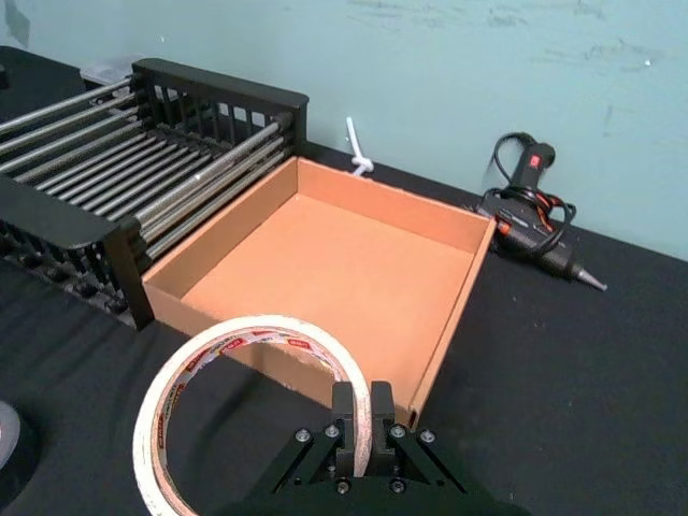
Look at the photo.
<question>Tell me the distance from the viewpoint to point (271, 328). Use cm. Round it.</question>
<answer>about 19 centimetres</answer>
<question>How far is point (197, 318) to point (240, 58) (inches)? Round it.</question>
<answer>about 15 inches</answer>
